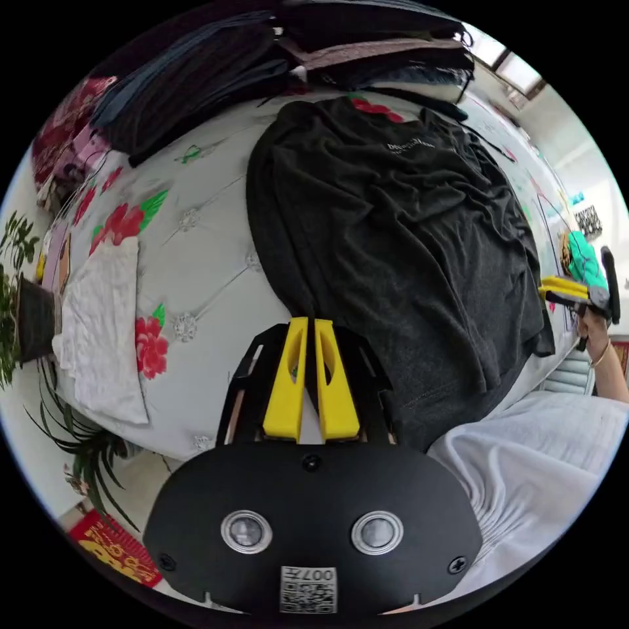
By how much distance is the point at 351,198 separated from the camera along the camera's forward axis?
0.642 feet

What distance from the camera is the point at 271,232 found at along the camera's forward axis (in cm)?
19.4

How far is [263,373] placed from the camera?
0.08 meters

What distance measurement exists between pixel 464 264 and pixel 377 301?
150 mm

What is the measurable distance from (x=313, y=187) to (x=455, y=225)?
0.21 meters

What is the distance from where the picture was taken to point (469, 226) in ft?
0.67

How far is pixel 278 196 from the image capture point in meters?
0.19

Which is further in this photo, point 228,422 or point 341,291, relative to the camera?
point 341,291

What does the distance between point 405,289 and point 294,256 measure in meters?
0.14

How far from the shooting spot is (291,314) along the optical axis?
197mm

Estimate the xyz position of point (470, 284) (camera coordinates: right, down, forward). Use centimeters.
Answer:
(21.5, -4.9, 20.2)

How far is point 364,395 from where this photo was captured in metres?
0.07

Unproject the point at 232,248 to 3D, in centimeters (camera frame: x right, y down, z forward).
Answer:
(-10.2, -8.6, 20.0)

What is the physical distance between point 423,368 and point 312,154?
32.2 centimetres

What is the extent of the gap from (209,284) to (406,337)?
0.24m

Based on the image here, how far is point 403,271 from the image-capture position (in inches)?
8.10

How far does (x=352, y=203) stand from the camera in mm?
197

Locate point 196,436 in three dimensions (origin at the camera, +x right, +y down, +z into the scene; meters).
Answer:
(-0.155, 0.152, 0.180)

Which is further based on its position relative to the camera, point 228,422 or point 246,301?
point 246,301

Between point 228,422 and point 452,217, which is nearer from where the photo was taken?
point 228,422

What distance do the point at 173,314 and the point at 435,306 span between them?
1.076 feet
